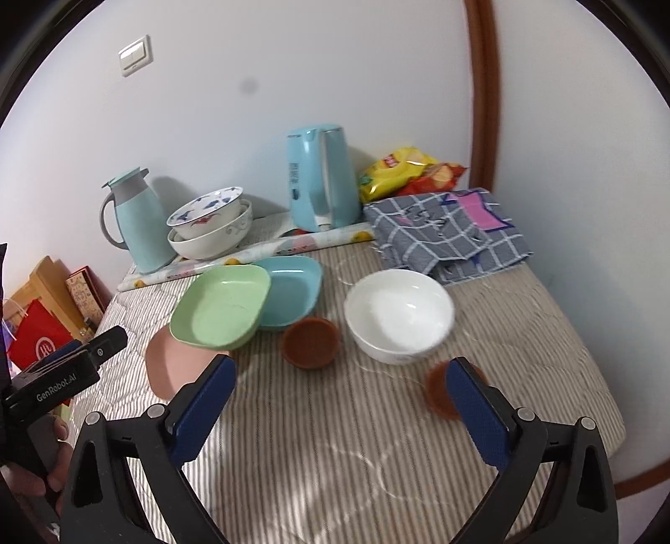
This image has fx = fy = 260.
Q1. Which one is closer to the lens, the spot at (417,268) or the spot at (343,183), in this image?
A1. the spot at (417,268)

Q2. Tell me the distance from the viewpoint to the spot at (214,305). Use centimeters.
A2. 35.2 cm

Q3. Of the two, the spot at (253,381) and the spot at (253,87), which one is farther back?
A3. the spot at (253,87)

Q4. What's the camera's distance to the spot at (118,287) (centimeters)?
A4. 45.1 cm

